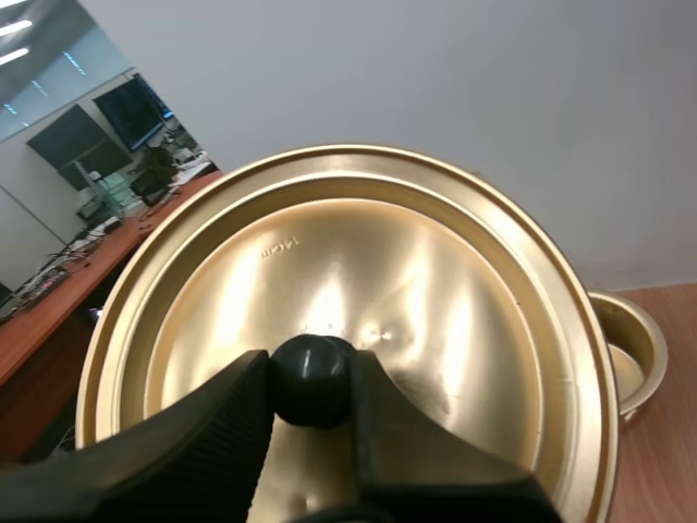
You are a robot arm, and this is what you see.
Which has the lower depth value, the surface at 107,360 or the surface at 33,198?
surface at 107,360
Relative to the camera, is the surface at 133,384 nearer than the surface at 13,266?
yes
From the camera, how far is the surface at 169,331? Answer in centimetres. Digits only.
16.0
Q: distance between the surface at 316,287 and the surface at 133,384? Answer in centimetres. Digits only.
7.4
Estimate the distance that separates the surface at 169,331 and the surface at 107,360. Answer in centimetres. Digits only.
2.2
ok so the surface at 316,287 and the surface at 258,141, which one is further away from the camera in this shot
surface at 258,141
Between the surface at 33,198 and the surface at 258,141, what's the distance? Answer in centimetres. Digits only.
254.0
